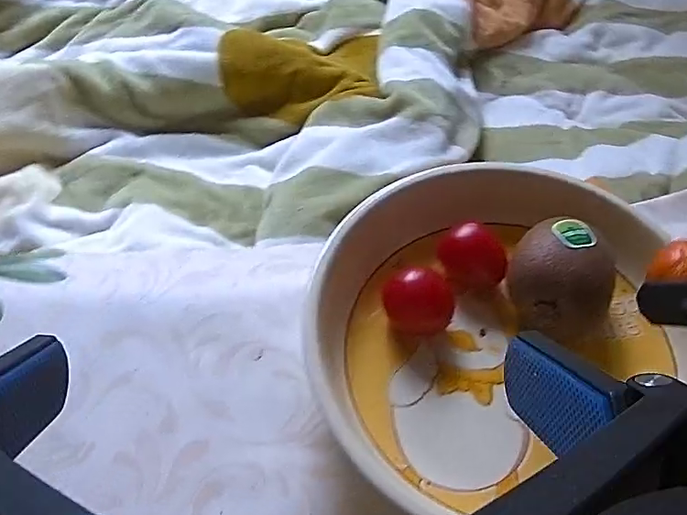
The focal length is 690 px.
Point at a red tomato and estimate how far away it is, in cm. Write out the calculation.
Pixel: (419, 300)
Endpoints: (382, 301), (453, 301)
Size in pixels = 453 - 382 = 71 px
True size ≈ 3.0 cm
Depth = focal length * true size / size in pixels = 690 * 3.0 / 71 = 29.2 cm
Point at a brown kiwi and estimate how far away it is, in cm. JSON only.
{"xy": [561, 267], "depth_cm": 26.9}
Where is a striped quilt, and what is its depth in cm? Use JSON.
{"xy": [144, 56], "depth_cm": 67.6}
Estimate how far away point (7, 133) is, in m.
0.615
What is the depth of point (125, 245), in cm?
53.7
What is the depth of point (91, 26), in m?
0.739
